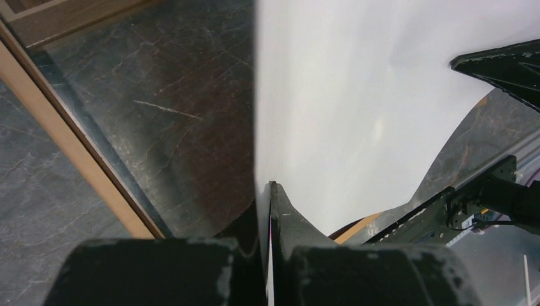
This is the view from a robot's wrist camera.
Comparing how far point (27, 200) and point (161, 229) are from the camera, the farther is point (161, 229).
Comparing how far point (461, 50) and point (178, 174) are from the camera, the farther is point (178, 174).
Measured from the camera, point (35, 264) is 27.1 cm away.
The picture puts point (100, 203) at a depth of 28.2 cm.
